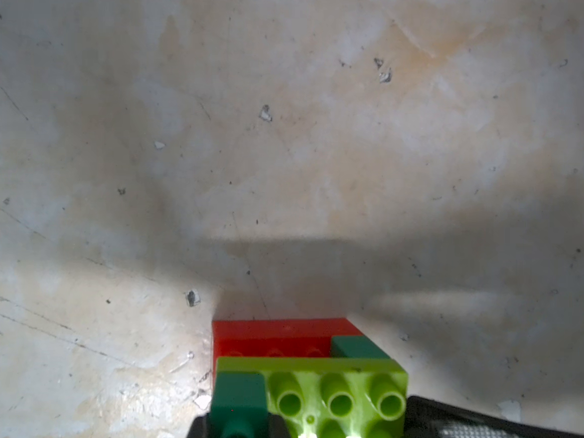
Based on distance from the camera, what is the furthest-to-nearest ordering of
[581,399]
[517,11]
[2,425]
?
[581,399] → [517,11] → [2,425]

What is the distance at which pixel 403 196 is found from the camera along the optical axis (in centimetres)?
16.4

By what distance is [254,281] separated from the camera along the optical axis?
0.15 m

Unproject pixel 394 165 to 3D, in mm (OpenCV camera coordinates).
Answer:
(44, -22, 162)

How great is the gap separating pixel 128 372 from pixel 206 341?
36 millimetres

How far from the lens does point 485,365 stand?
184 millimetres

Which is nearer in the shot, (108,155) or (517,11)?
(108,155)

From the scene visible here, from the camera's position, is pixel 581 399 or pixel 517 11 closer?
pixel 517 11

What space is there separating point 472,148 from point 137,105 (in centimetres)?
15.1

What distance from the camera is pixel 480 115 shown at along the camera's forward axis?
172 mm

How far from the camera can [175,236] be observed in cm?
13.7

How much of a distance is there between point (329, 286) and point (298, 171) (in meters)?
0.05

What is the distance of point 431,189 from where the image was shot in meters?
0.17

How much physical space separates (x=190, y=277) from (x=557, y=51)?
19.4cm

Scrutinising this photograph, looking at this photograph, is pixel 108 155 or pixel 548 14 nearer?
pixel 108 155

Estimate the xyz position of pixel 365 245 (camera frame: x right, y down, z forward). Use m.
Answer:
(0.032, 0.012, 0.161)

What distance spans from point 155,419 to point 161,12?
0.16 m

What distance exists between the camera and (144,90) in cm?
13.1

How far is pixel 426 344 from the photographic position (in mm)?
174

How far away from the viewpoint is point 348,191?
0.515 ft

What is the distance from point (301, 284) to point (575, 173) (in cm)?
14.5

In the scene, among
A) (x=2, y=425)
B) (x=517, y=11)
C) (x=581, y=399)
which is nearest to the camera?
(x=2, y=425)

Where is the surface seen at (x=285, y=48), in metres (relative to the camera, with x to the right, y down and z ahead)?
(-0.004, -0.066, 0.145)
